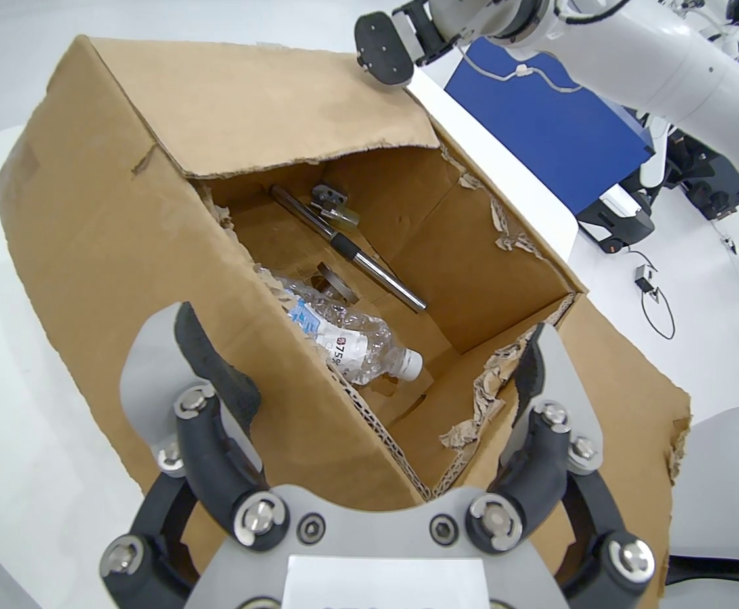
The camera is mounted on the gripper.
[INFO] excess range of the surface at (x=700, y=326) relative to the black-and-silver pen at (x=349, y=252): 2138 mm
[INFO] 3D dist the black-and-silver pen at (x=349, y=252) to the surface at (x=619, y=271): 2752 mm
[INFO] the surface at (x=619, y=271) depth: 2310 mm
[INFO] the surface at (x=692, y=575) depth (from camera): 282 mm
